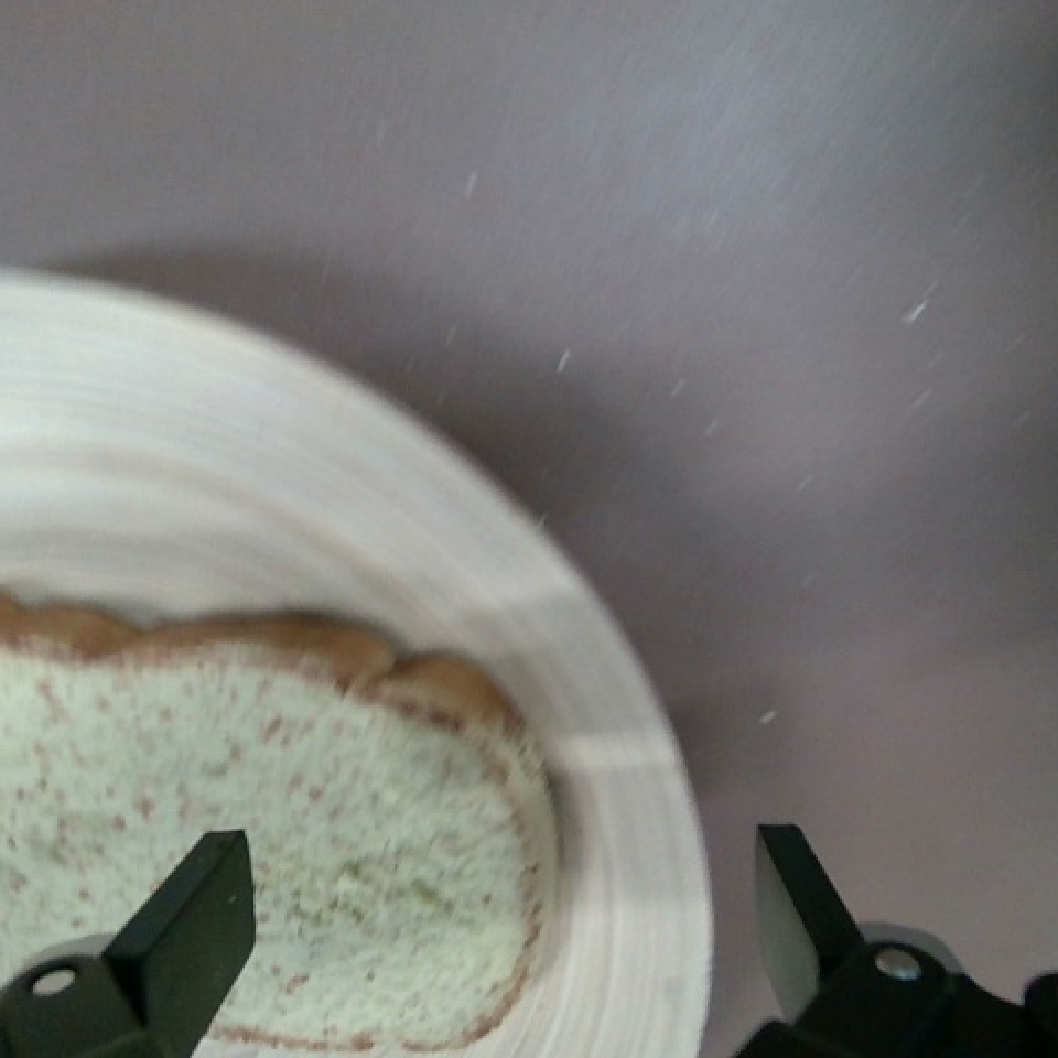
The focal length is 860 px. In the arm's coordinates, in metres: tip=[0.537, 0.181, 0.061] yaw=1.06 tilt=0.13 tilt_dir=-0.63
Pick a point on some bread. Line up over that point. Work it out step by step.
Bread: at (382, 776)
Where the gripper would land: (511, 784)
Error right in the picture ≈ -0.029 m
Error up in the picture ≈ 0.001 m
Picture right, in the arm's axes = (cos(yaw), sin(yaw)) = (cos(1.06), sin(1.06)) = (0.489, 0.872)
Picture up, in the arm's axes = (-sin(yaw), cos(yaw)) = (-0.872, 0.489)
Move = error right × picture right + error up × picture up = -0.029 × (0.489, 0.872) + 0.001 × (-0.872, 0.489) = (-0.015, -0.025) m
New position = tip + move = (0.537, 0.181) + (-0.015, -0.025) = (0.522, 0.156) m
Distance to move = √((-0.015)² + (-0.025)²) = 0.029 m
Already lined up (within 0.02 m)? 0.029 ≥ 0.02, so no
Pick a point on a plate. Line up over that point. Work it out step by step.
Plate: at (111, 446)
Where the gripper would land: (511, 784)
Error right in the picture ≈ -0.081 m
Error up in the picture ≈ 0.074 m
Picture right, in the arm's axes = (cos(yaw), sin(yaw)) = (cos(1.06), sin(1.06)) = (0.489, 0.872)
Picture up, in the arm's axes = (-sin(yaw), cos(yaw)) = (-0.872, 0.489)
Move = error right × picture right + error up × picture up = -0.081 × (0.489, 0.872) + 0.074 × (-0.872, 0.489) = (-0.104, -0.034) m
New position = tip + move = (0.537, 0.181) + (-0.104, -0.034) = (0.433, 0.147) m
Distance to move = √((-0.104)² + (-0.034)²) = 0.109 m
Already lined up (within 0.02 m)? 0.109 ≥ 0.02, so no
